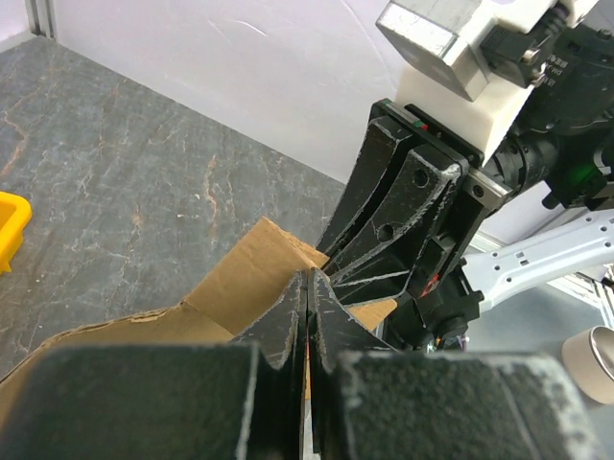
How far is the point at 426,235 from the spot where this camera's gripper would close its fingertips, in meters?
0.075

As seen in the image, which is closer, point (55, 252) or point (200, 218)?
point (55, 252)

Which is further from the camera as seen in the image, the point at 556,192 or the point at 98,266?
the point at 98,266

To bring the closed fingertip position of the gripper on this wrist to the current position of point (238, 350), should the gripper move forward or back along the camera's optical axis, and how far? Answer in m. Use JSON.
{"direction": "back", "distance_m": 0.112}

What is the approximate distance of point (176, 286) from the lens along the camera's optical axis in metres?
0.472

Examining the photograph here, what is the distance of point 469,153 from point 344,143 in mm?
563

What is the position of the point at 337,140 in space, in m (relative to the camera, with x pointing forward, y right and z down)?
(0.715, 0.046, -0.172)

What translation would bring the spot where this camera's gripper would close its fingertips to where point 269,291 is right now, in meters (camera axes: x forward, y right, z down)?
(0.011, -0.016, 0.006)

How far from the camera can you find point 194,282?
0.485m

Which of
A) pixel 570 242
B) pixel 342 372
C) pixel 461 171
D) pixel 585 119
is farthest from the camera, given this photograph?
pixel 570 242

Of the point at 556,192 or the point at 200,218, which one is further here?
the point at 200,218

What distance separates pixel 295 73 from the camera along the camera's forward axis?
0.643 meters

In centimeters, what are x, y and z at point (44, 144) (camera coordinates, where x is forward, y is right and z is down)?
(52.0, -37.5, -12.1)

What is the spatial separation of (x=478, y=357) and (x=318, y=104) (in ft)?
2.242

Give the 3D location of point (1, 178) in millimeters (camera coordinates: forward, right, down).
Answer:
(466, -390, -65)

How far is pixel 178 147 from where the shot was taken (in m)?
0.614

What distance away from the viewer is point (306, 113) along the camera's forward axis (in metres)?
0.690

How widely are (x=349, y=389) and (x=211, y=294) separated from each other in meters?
0.141

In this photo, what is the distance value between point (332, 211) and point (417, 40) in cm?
52.8

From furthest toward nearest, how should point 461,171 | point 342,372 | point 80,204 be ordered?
point 80,204 → point 461,171 → point 342,372

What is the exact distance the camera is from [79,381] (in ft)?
0.107

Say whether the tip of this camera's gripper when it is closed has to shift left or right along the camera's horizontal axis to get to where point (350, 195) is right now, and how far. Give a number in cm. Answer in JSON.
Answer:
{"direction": "right", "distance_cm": 2.2}

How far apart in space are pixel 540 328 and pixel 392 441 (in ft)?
2.599

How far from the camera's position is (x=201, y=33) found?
630 millimetres

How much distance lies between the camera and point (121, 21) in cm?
64.6

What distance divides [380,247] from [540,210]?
67.0 cm

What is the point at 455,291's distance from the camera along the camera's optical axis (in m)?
0.448
